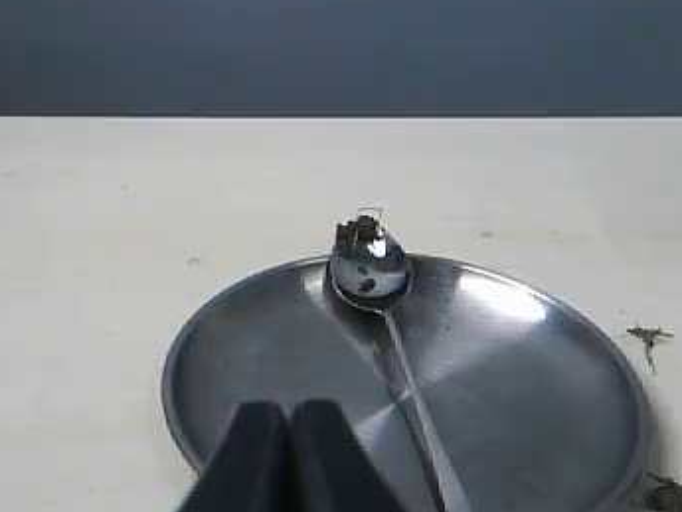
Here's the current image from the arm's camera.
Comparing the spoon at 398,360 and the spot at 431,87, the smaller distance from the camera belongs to the spoon at 398,360.
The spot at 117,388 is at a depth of 42.5 centimeters.
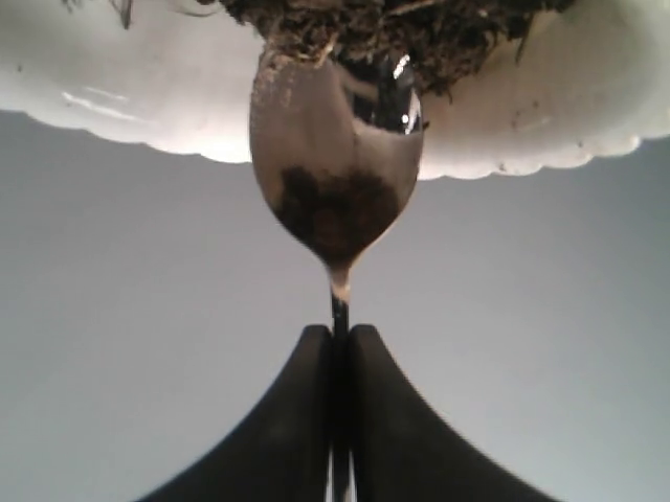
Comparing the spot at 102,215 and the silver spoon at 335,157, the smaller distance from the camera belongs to the silver spoon at 335,157.
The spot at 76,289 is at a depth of 56.2 centimeters.
